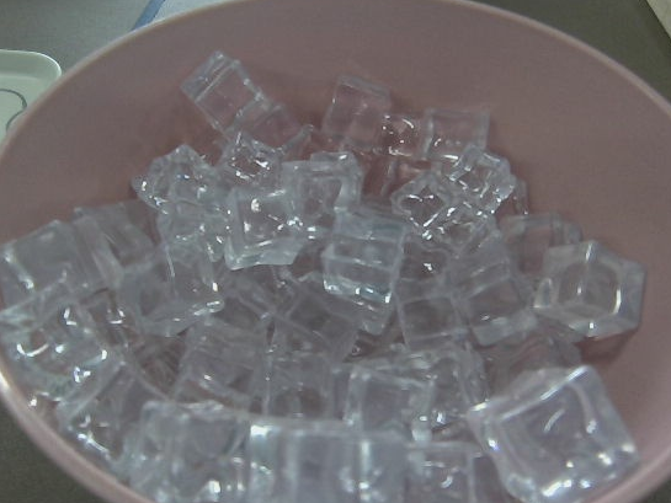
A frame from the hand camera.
Comparing how far the surface at (644, 362) and the surface at (509, 160) are from the camera, the farther is the surface at (509, 160).
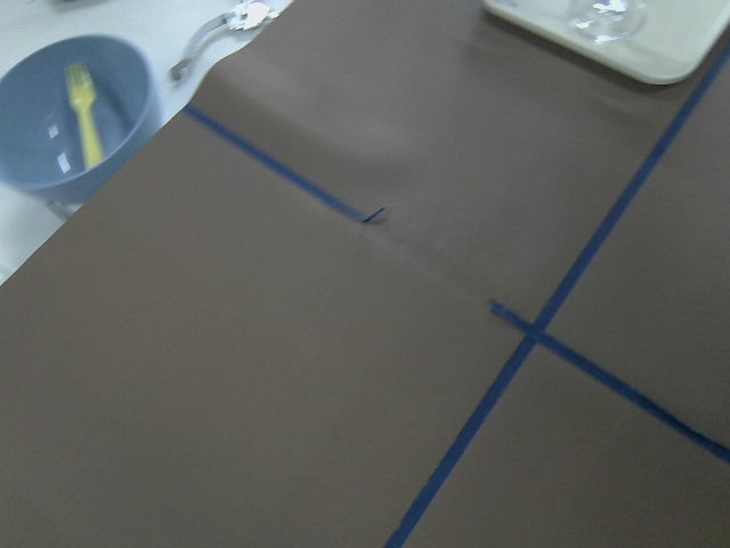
Comparing how far the surface at (379, 31) and the surface at (171, 434) are from the camera, the farther is the surface at (379, 31).
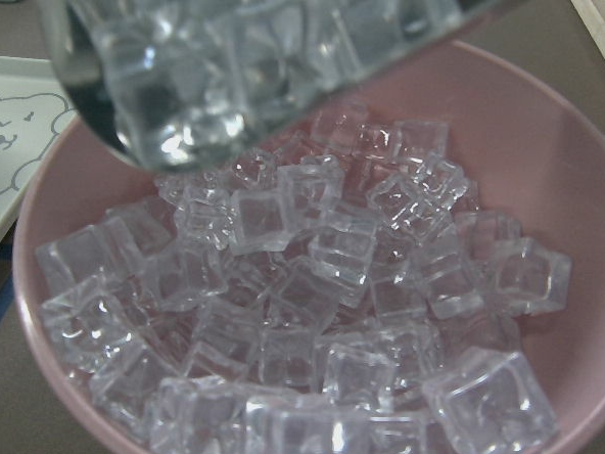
Comparing how far the surface at (8, 236) and the surface at (459, 286) are from the camera, the farther is the surface at (8, 236).
